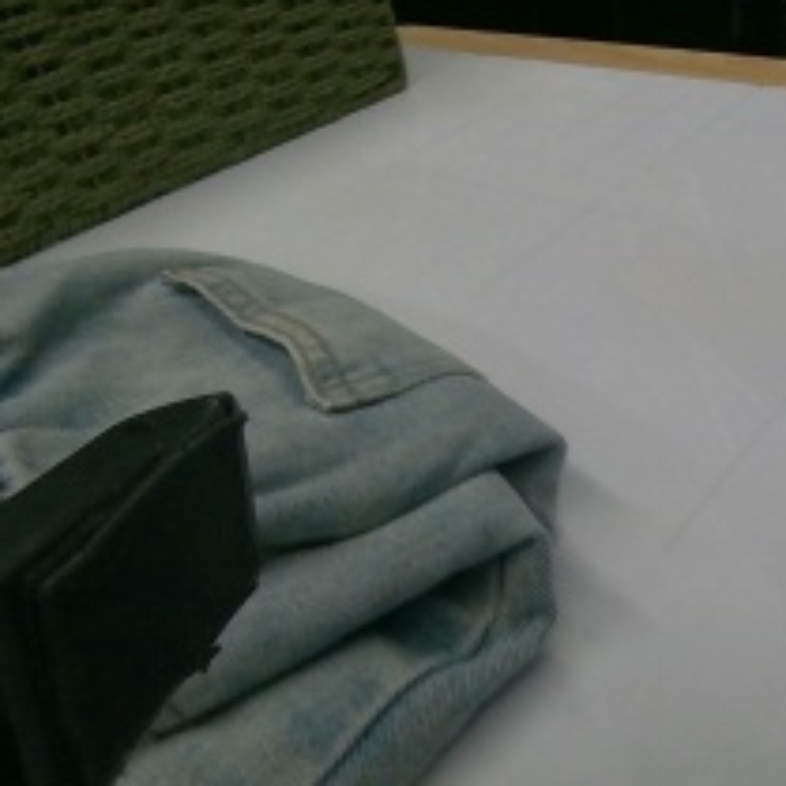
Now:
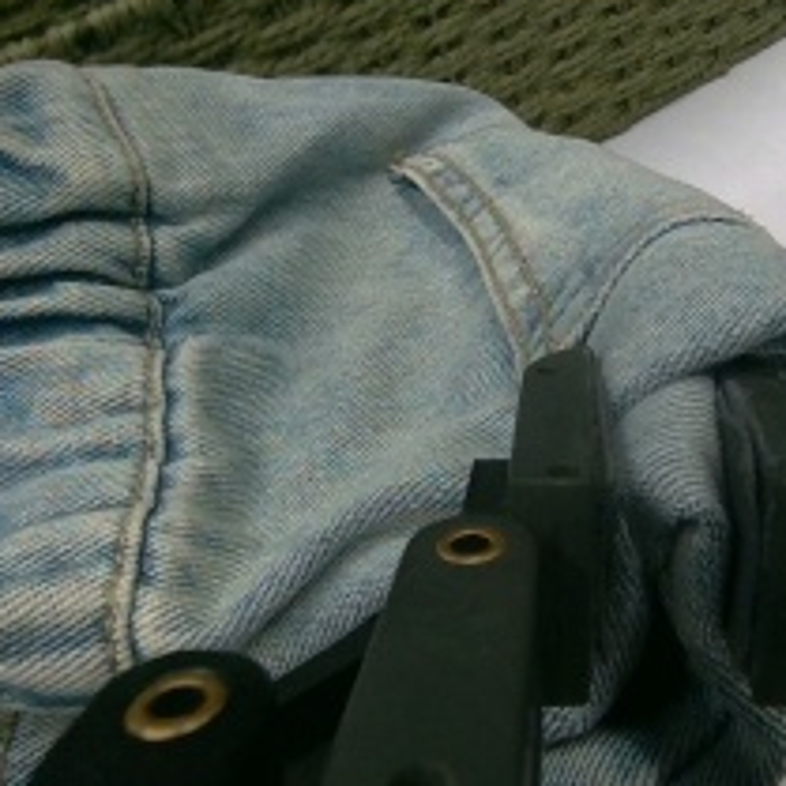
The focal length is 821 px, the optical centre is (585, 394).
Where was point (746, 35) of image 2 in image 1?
[353, 89]
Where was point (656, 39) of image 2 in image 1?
[263, 86]
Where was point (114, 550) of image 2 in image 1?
out of view
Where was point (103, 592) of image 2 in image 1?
out of view
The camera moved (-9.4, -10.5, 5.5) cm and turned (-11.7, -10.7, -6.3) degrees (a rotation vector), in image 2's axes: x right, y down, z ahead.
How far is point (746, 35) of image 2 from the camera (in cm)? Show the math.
Same point in image 1: (353, 89)
Lens distortion: small
With the camera's turn undone = (353, 89) rotated by (11.7, 10.7, 6.3) degrees = (543, -124)
Parallax in x = 543 − 746 = -203 px
Pixels from centre = 543 − 585 = -42 px
Depth = (focal length × move right − pixels from centre × move ahead) / parallax = (821 × (-9.4) − (-42) × 5.5) / (-203) = (-7717.4 − (-231)) / (-203) = -7486.4 / (-203) = 36.9 cm
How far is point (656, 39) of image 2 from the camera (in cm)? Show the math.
Same point in image 1: (263, 86)
Lens distortion: small
With the camera's turn undone = (263, 86) rotated by (11.7, 10.7, 6.3) degrees = (452, -129)
Parallax in x = 452 − 656 = -204 px
Pixels from centre = 452 − 585 = -133 px
Depth = (focal length × move right − pixels from centre × move ahead) / parallax = (821 × (-9.4) − (-133) × 5.5) / (-204) = (-7717.4 − (-731.5)) / (-204) = -6985.9 / (-204) = 34.2 cm
